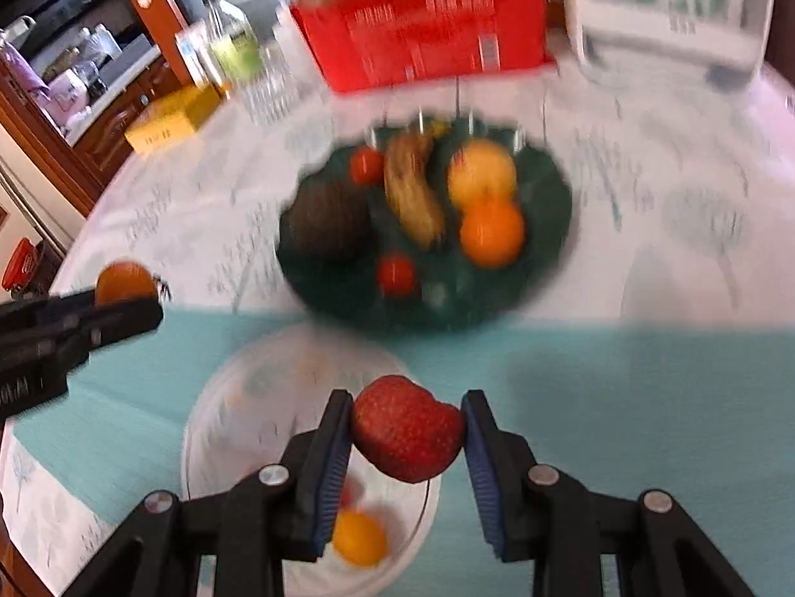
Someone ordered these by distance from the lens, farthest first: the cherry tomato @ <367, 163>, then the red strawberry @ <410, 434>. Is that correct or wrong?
Correct.

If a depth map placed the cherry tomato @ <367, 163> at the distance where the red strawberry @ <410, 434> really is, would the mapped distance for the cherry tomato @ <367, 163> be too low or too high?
Too low.

